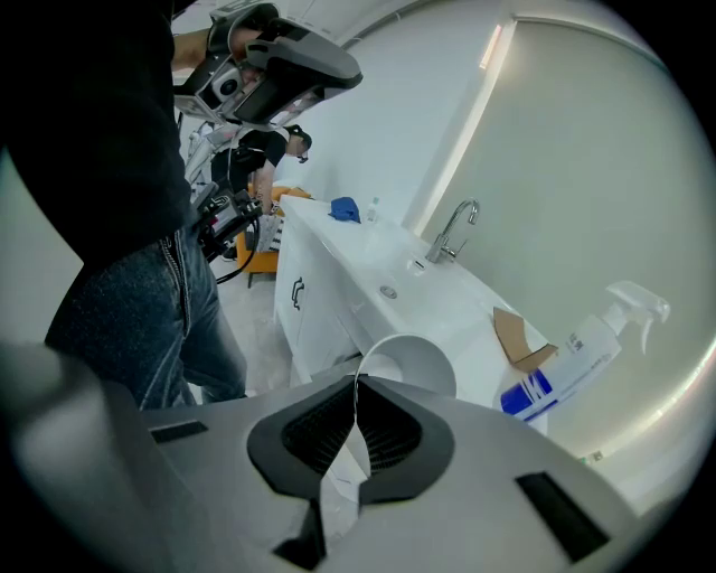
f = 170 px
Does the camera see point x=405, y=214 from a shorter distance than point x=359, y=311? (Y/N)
N

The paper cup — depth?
roughly 5.0 in

